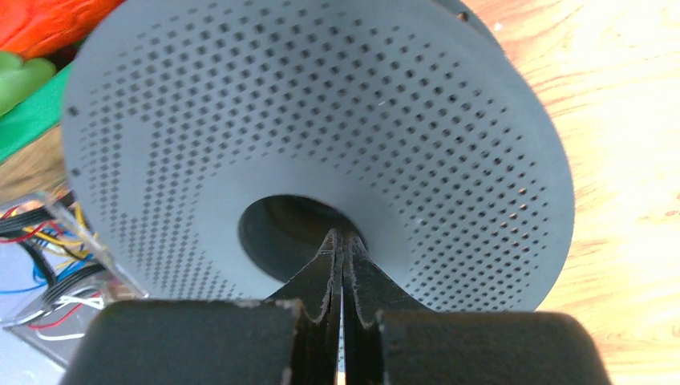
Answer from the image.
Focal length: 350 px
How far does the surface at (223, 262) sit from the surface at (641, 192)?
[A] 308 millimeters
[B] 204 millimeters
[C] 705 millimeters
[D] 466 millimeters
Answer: [B] 204 millimeters
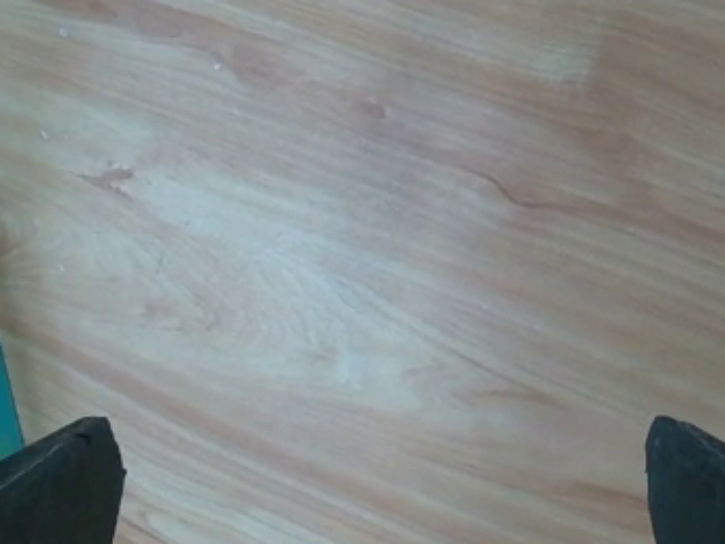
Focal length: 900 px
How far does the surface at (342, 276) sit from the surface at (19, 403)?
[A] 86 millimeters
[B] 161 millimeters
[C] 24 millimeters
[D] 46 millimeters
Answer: [B] 161 millimeters
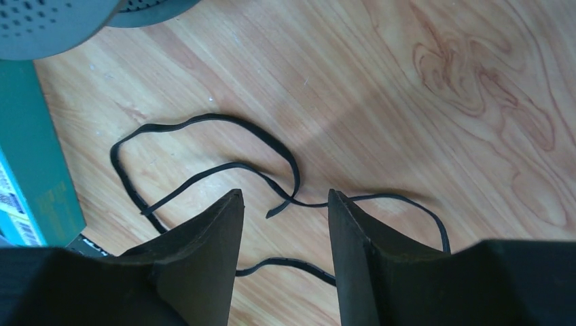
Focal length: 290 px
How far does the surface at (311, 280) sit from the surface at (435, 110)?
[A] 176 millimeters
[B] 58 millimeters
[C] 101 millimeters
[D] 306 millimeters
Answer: [A] 176 millimeters
